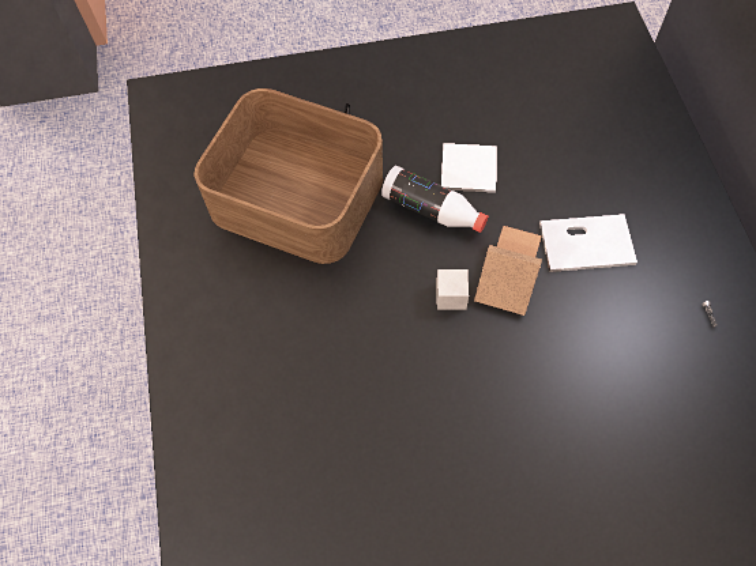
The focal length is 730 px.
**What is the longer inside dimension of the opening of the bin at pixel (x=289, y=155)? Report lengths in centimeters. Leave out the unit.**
24.6

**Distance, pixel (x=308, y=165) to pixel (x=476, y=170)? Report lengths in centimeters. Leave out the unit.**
29.4

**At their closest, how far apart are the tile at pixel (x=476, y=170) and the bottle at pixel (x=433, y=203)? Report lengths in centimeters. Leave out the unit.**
2.2

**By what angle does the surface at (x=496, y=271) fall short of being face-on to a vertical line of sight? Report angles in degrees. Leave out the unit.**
56

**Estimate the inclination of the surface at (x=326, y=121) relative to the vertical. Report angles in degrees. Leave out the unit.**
0

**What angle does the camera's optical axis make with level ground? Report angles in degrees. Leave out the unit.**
61

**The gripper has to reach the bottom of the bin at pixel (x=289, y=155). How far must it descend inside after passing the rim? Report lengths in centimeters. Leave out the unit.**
10.0

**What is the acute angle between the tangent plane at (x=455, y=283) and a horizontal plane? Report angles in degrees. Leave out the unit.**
0

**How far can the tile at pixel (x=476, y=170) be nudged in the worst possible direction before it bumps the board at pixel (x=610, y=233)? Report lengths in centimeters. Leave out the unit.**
9.5

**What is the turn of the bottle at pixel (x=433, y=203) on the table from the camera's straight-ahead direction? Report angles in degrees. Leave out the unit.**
58

